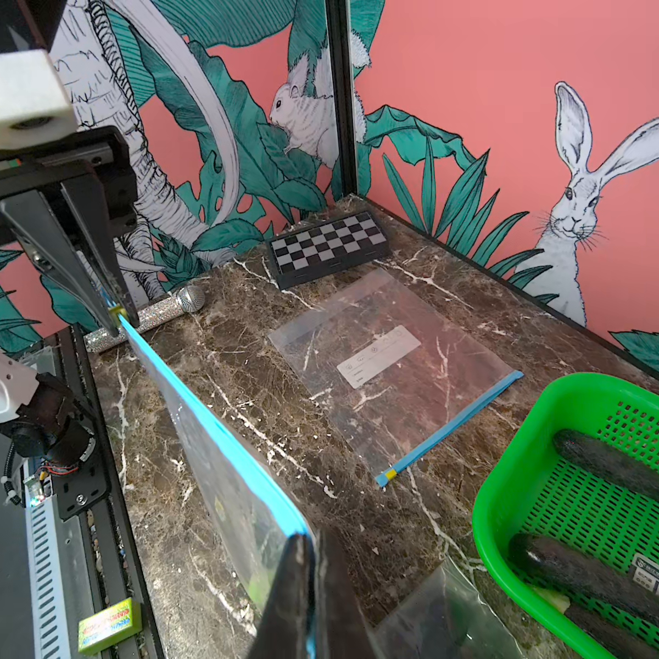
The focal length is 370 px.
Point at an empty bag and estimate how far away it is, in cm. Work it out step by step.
Pixel: (389, 366)
Edges: (325, 411), (444, 317)
Size in pixels = √((444 - 325)² + (411 - 317)²) = 152 px
Actual size ≈ 26.0 cm
Distance from the camera = focal length · actual size / size in pixels = 370 · 26.0 / 152 = 63.3 cm
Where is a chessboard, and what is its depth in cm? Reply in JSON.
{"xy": [327, 245], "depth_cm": 76.3}
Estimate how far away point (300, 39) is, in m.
0.729
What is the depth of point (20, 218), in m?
0.190
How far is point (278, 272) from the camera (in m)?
0.737
